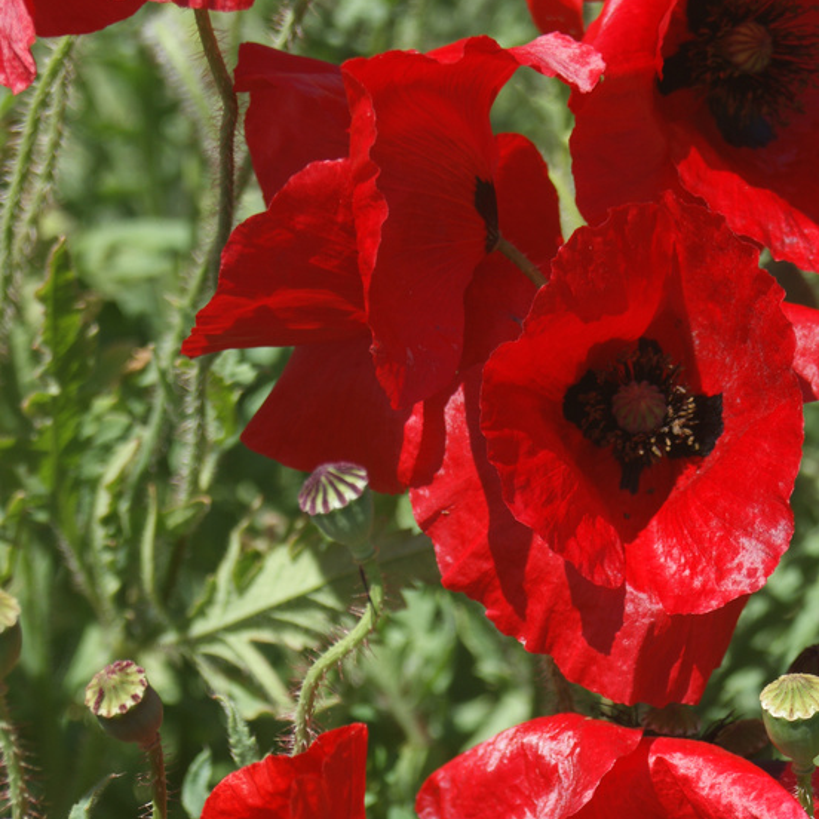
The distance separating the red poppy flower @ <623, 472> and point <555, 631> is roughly 1.3in.
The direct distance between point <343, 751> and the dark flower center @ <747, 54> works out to 5.7in.
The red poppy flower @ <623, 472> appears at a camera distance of 15.2in.
